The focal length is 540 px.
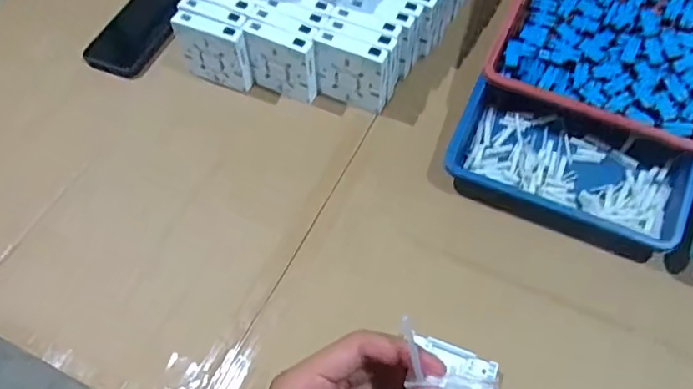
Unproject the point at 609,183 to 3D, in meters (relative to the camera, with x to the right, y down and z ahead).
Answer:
(0.278, -0.012, 0.567)

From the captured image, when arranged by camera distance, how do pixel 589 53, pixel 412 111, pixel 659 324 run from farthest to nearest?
pixel 412 111 > pixel 589 53 > pixel 659 324

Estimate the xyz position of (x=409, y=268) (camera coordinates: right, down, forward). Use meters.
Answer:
(0.073, 0.086, 0.623)

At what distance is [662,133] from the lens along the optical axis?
0.560 m

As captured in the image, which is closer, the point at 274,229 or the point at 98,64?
the point at 274,229

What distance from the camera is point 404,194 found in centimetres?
61.0

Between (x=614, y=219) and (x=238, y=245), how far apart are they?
394mm

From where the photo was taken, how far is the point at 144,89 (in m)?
0.690

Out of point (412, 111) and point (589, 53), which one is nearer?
point (589, 53)

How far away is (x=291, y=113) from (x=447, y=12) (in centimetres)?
24.3

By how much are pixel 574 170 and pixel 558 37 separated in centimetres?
15.2

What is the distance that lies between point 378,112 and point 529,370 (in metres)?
0.339

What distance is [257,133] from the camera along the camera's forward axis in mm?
657

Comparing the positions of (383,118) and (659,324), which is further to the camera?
(383,118)

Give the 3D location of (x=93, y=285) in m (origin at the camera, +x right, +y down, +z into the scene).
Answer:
(-0.262, 0.094, 0.553)

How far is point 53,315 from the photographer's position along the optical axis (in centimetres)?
53.1

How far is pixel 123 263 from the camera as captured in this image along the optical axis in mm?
571

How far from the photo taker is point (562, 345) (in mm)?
577

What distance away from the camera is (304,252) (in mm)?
563

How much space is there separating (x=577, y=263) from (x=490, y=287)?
97mm

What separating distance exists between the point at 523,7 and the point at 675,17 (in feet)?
0.521

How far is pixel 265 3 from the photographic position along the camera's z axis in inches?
24.95

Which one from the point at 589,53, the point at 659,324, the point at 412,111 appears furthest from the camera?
the point at 412,111
